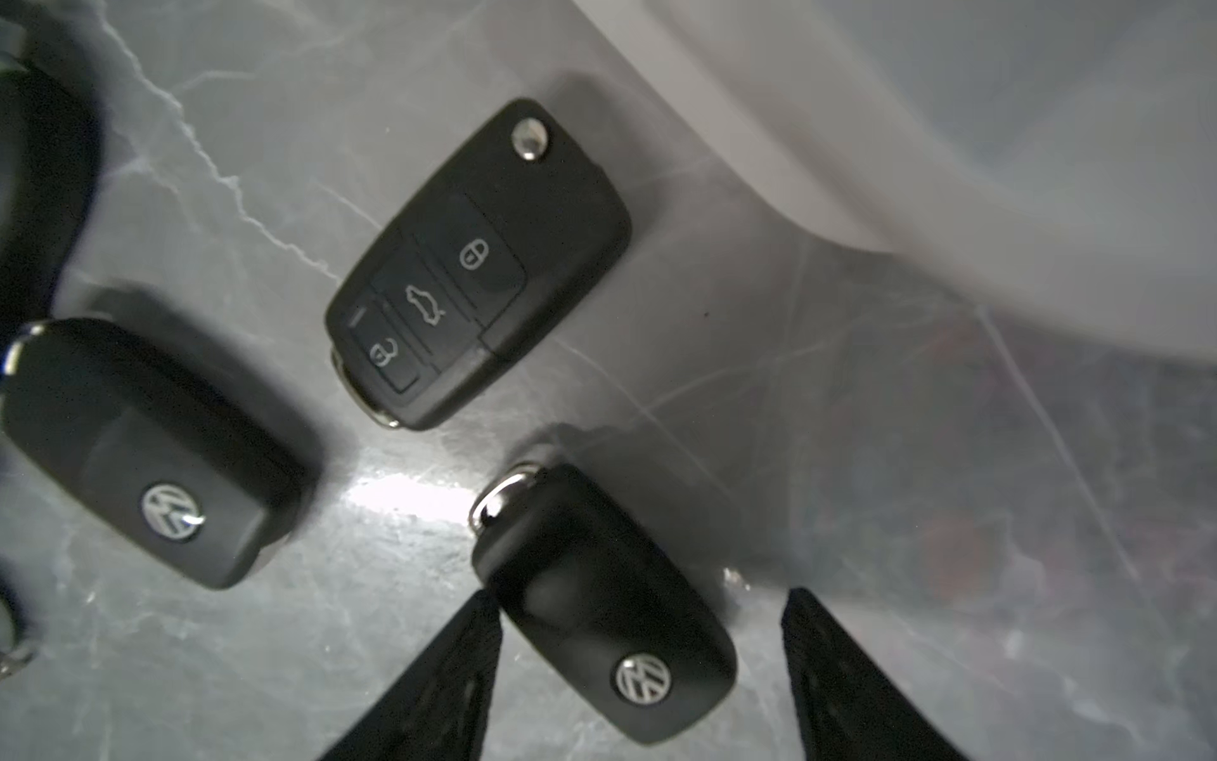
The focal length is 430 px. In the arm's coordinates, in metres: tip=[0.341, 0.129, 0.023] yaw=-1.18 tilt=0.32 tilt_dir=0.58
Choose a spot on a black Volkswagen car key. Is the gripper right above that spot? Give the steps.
Black Volkswagen car key: at (593, 593)
Spot straight below the gripper: (627, 614)
Error right in the picture ≈ -0.006 m
Error up in the picture ≈ 0.008 m
Picture right, in the arm's axes = (cos(yaw), sin(yaw)) = (cos(-1.18), sin(-1.18)) = (0.381, -0.925)
Picture up, in the arm's axes = (-sin(yaw), cos(yaw)) = (0.925, 0.381)
Move = error right · picture right + error up · picture up = -0.006 · (0.381, -0.925) + 0.008 · (0.925, 0.381) = (0.005, 0.009) m
Goal = tip + move = (0.341, 0.129) + (0.005, 0.009) = (0.346, 0.138) m
Length of the move = √(0.005² + 0.009²) = 0.010 m
Lined up (within 0.02 m)? 0.010 < 0.02, so yes
